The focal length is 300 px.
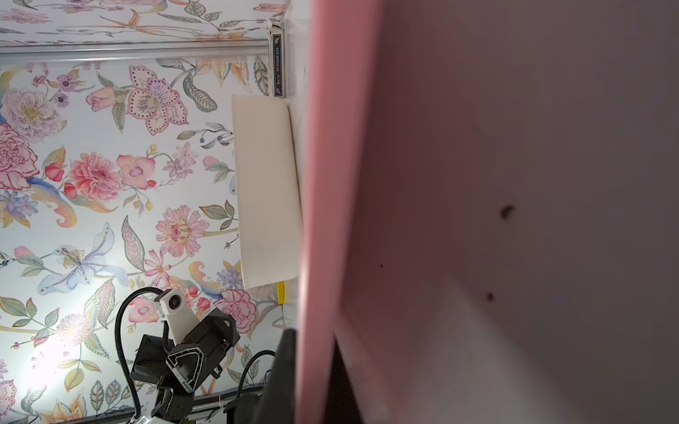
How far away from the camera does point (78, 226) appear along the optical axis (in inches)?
29.34

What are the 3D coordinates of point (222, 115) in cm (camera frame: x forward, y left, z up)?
(77.1, 32.3, 24.7)

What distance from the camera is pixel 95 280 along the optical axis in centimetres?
80.5

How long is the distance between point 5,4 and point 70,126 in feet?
1.326

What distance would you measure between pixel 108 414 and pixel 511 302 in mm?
1321

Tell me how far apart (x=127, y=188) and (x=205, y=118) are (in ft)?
0.930

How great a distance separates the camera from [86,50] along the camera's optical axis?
60.7 cm

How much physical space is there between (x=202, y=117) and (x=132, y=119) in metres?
0.178

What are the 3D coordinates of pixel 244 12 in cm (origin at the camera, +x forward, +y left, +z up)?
(46.1, 16.0, 31.5)

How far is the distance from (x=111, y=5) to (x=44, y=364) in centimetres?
101.3

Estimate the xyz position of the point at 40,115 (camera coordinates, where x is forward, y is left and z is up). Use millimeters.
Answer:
(637, 747, 222)

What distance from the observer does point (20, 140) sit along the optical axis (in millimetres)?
640

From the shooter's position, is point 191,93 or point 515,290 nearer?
point 515,290

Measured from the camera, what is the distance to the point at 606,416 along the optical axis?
6.0 cm

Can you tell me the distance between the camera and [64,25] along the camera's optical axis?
448mm

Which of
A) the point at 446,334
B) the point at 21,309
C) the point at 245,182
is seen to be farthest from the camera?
the point at 21,309

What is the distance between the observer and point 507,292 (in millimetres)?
76

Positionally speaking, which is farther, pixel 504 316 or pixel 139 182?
pixel 139 182

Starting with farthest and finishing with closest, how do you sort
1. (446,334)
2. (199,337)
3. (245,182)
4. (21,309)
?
(21,309) → (199,337) → (245,182) → (446,334)

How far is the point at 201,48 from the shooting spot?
0.685 metres

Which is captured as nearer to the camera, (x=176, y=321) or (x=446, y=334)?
(x=446, y=334)

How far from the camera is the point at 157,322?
2.943 feet

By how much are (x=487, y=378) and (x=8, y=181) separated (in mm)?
1062
